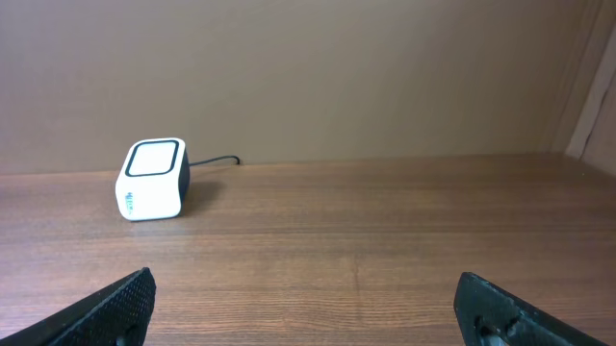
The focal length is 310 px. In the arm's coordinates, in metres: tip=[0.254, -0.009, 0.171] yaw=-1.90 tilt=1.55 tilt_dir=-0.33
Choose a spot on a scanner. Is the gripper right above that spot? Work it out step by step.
Scanner: pixel (152, 180)
Where the gripper would land: below the picture
Error right in the picture ≈ -0.226 m
Error up in the picture ≈ 0.328 m
Picture right, in the arm's axes = (cos(yaw), sin(yaw)) = (cos(-1.90), sin(-1.90)) = (-0.323, -0.946)
Picture up, in the arm's axes = (-sin(yaw), cos(yaw)) = (0.946, -0.323)
Move = error right × picture right + error up × picture up = -0.226 × (-0.323, -0.946) + 0.328 × (0.946, -0.323) = (0.383, 0.108) m
Goal = tip + move = (0.254, -0.009) + (0.383, 0.108) = (0.637, 0.099) m
Distance to move = √(0.383² + 0.108²) = 0.398 m
Lined up (within 0.02 m)? 0.398 ≥ 0.02, so no
